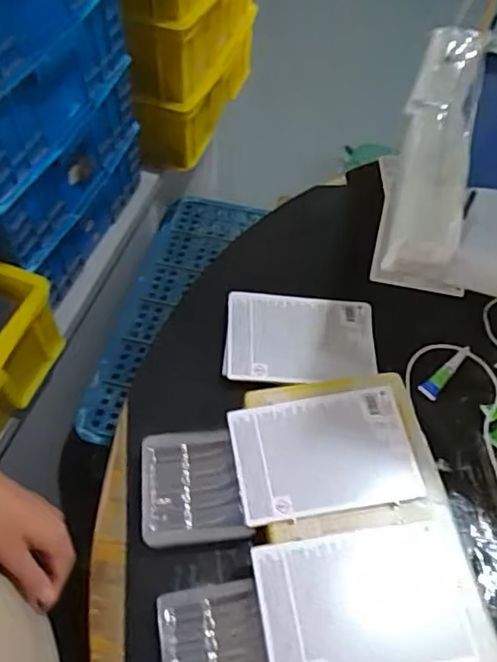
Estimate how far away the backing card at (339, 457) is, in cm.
55.7
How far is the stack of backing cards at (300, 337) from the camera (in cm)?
65.9
